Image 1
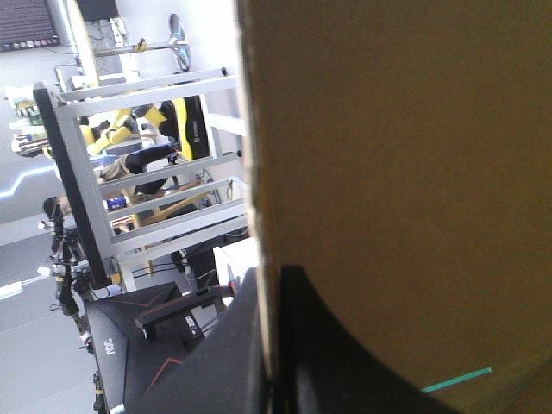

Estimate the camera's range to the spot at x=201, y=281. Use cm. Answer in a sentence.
From where the picture was taken, the spot at x=201, y=281 is about 270.9cm away.

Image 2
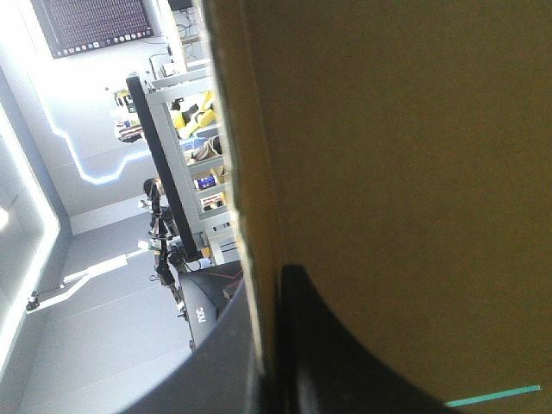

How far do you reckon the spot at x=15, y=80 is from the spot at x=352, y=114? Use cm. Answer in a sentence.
Taking depth into account, the spot at x=15, y=80 and the spot at x=352, y=114 are 549.7cm apart.

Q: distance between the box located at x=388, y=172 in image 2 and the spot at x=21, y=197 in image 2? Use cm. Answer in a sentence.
As the crow flies, the box located at x=388, y=172 in image 2 to the spot at x=21, y=197 in image 2 is 528.3cm.

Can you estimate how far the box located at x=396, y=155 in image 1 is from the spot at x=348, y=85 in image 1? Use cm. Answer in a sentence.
Measured point to point, the spot at x=348, y=85 in image 1 and the box located at x=396, y=155 in image 1 are 3.2cm apart.

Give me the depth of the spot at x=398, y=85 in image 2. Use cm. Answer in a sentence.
The spot at x=398, y=85 in image 2 lies at roughly 14.4cm from the camera.

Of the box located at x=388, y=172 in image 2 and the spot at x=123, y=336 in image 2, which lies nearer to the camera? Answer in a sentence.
Out of the box located at x=388, y=172 in image 2 and the spot at x=123, y=336 in image 2, closest to the camera is the box located at x=388, y=172 in image 2.

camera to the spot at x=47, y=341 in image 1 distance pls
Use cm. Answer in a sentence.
The distance between the lens and the spot at x=47, y=341 in image 1 is 356.3cm.

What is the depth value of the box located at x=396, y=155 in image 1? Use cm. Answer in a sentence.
Along the camera's viewing axis, the box located at x=396, y=155 in image 1 is 16.0cm out.

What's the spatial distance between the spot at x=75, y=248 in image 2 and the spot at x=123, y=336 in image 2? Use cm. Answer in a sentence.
The Euclidean distance from the spot at x=75, y=248 in image 2 to the spot at x=123, y=336 in image 2 measures 190.7cm.

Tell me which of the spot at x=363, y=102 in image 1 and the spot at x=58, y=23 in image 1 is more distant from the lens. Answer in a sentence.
Ranking the spot at x=363, y=102 in image 1 and the spot at x=58, y=23 in image 1 by depth, the farther comes out as the spot at x=58, y=23 in image 1.

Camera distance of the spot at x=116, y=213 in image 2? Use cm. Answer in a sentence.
The spot at x=116, y=213 in image 2 has a depth from the camera of 546.8cm.

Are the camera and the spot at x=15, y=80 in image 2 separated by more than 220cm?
yep

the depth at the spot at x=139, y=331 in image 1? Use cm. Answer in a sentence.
The camera sees the spot at x=139, y=331 in image 1 at a depth of 173.5cm.

